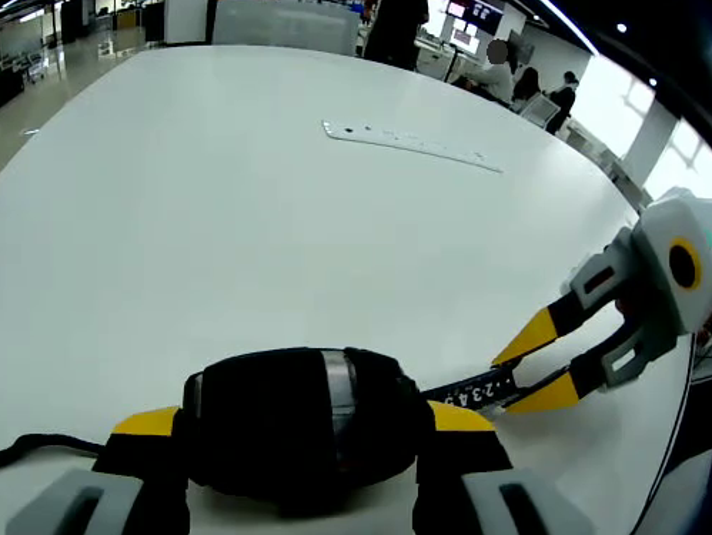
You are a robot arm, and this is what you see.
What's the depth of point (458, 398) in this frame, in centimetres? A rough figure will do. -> 16
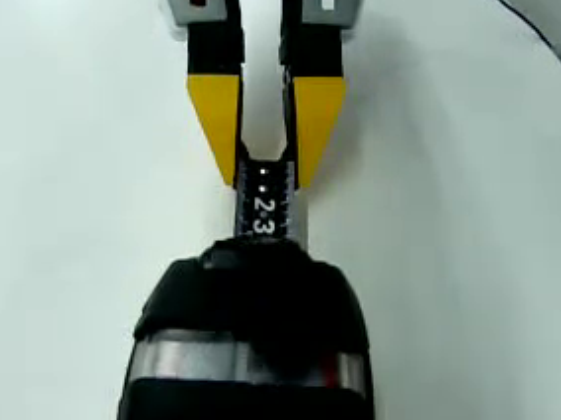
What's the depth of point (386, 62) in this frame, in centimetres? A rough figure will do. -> 28
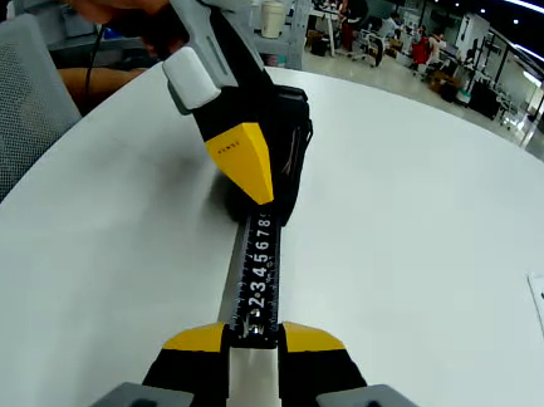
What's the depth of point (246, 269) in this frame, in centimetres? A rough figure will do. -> 14
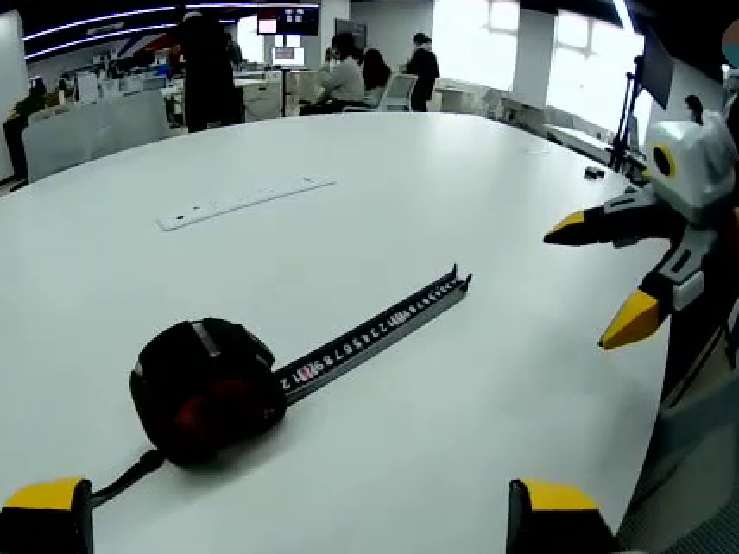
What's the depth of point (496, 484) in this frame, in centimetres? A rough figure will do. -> 21
